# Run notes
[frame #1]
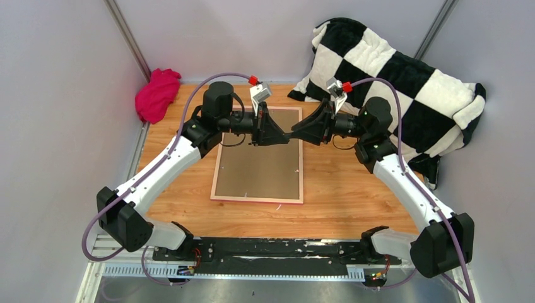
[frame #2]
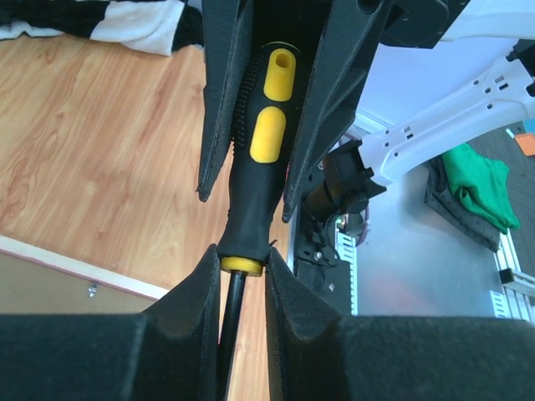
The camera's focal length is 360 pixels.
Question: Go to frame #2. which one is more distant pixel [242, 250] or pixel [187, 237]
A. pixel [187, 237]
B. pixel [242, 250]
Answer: A. pixel [187, 237]

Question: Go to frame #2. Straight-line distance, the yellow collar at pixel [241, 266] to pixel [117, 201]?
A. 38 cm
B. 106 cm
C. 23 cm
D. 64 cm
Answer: A. 38 cm

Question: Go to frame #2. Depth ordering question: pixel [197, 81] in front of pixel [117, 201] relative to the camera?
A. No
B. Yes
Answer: A. No

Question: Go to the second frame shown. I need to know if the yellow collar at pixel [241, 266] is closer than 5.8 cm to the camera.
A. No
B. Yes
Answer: A. No

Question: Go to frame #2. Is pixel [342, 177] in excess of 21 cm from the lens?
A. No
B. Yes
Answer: B. Yes

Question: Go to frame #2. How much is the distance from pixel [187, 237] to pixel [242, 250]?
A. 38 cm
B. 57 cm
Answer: A. 38 cm

